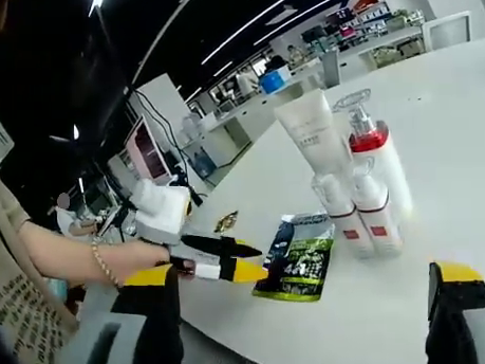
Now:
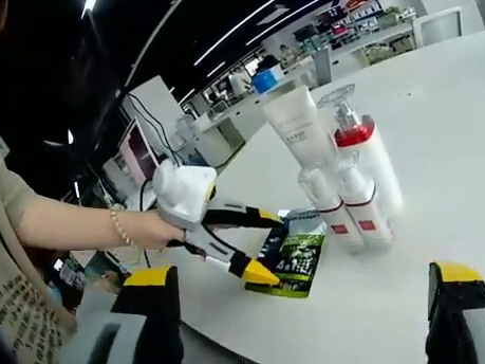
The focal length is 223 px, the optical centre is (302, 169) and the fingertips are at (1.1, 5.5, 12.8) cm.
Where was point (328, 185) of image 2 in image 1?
[341, 191]
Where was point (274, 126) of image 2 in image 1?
[287, 129]
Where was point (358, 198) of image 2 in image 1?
[372, 204]
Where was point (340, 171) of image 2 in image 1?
[354, 177]
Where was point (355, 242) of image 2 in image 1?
[365, 248]
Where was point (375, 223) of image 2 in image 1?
[387, 229]
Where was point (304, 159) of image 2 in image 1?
[318, 163]
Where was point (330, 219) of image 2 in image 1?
[341, 224]
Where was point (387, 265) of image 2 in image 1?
[396, 270]
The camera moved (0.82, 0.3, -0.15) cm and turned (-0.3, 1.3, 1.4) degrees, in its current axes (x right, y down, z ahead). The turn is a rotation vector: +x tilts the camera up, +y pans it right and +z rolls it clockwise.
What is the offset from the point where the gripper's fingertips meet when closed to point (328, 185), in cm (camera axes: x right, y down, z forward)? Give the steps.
In image 1: (341, 191)
Lens distortion: small
Corrected for the turn = (341, 191) rotated by (0.3, -1.3, -1.4) degrees = (336, 189)
Disparity in x = 336 - 328 = 8 px, too small to triangulate
Estimated depth ≈ 20.1 cm
Right of the camera = (x - centre x) · depth / focal length = (328 - 302) · 20.1 / 223 = 2.3 cm
Down from the camera = (y - centre y) · depth / focal length = (185 - 169) · 20.1 / 223 = 1.4 cm
From the fingertips = (right, down, depth) - fingertips = (2.3, 1.4, 20.1) - (1.1, 5.5, 12.8) = (1.2, -4.1, 7.3) cm
Is that point where the fingertips would close? no
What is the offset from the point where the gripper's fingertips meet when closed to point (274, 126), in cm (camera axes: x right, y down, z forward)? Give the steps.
In image 1: (287, 129)
Lens distortion: small
Corrected for the turn = (287, 129) rotated by (0.3, -1.3, -1.4) degrees = (281, 128)
Disparity in x = 281 - 274 = 7 px, too small to triangulate
Estimated depth ≈ 23.9 cm
Right of the camera = (x - centre x) · depth / focal length = (274 - 302) · 23.9 / 223 = -3.0 cm
Down from the camera = (y - centre y) · depth / focal length = (126 - 169) · 23.9 / 223 = -4.6 cm
From the fingertips = (right, down, depth) - fingertips = (-3.0, -4.6, 23.9) - (1.1, 5.5, 12.8) = (-4.1, -10.1, 11.1) cm
Is that point where the fingertips would close? no
